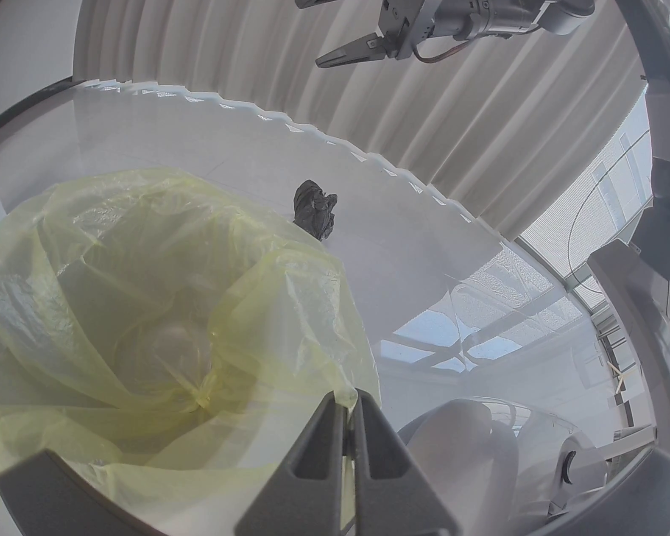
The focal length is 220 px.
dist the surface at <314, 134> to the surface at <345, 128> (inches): 7
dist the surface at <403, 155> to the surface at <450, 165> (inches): 12
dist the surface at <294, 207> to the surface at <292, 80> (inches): 39
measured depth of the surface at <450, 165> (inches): 43
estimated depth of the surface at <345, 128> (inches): 41
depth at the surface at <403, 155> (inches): 42
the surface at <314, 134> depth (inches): 41
